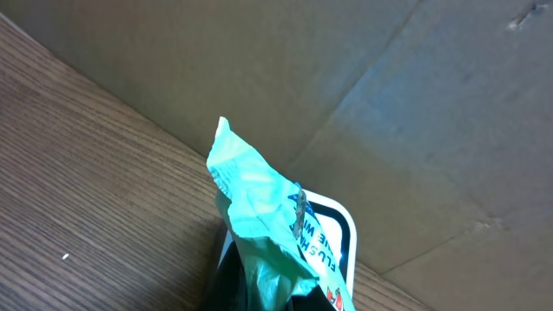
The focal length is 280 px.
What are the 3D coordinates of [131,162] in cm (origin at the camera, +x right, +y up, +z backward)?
(-12.9, -0.6, -24.8)

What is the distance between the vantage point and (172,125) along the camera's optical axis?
0.955ft

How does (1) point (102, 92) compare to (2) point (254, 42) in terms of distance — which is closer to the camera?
(2) point (254, 42)

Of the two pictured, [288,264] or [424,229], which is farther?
[424,229]

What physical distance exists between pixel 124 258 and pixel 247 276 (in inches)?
6.50

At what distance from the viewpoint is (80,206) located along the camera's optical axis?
209mm

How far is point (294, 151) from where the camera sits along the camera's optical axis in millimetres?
249

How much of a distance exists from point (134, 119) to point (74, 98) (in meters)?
0.06

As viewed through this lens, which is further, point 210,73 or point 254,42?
point 210,73

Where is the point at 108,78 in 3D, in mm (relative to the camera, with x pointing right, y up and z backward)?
(-176, 81, -291)

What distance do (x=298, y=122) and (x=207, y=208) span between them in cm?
11.0

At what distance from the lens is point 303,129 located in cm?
23.1

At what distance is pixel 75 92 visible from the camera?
267mm

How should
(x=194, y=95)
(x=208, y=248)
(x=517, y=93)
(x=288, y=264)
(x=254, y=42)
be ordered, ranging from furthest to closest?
(x=194, y=95) > (x=208, y=248) > (x=254, y=42) > (x=517, y=93) > (x=288, y=264)

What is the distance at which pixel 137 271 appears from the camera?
19.9 centimetres

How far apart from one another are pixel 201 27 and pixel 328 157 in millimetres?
144

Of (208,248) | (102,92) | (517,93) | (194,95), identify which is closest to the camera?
(517,93)

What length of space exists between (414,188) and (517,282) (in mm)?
123

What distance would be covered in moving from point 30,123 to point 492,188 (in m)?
0.36

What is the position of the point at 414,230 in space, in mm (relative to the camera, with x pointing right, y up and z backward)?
(121, -66, -247)

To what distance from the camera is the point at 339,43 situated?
0.589ft

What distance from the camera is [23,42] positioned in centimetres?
27.7

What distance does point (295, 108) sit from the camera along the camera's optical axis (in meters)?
0.22
